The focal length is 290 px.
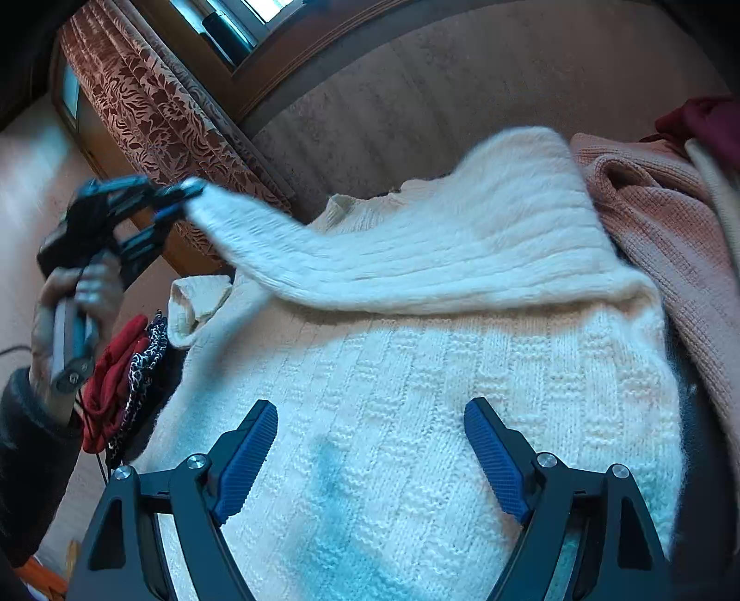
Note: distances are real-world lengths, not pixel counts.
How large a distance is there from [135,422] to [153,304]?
130.2cm

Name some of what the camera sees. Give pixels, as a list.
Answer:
- cream knitted sweater (407, 393)
- sleeve (393, 259)
- pink knitted garment (666, 222)
- patterned curtain (153, 111)

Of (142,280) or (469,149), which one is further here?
(142,280)

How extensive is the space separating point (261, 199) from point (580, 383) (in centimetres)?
69.9

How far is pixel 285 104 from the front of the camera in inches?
19.84

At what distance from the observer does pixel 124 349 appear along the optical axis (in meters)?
0.400

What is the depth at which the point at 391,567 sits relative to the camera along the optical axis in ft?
0.275

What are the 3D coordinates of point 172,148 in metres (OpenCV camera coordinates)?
(-0.514, -0.450, 0.512)

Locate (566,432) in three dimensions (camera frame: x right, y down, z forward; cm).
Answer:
(8.0, 4.6, 9.0)

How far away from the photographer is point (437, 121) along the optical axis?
1.413 ft

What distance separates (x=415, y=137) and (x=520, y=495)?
1.938ft

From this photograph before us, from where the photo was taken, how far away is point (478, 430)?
99mm

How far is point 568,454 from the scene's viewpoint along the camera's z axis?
8.3cm

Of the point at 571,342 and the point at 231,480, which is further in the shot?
the point at 571,342

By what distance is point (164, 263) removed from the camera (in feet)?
4.426

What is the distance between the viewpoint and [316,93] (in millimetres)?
465

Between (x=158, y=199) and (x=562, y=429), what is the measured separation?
14.40 inches

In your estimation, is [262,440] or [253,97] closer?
[262,440]
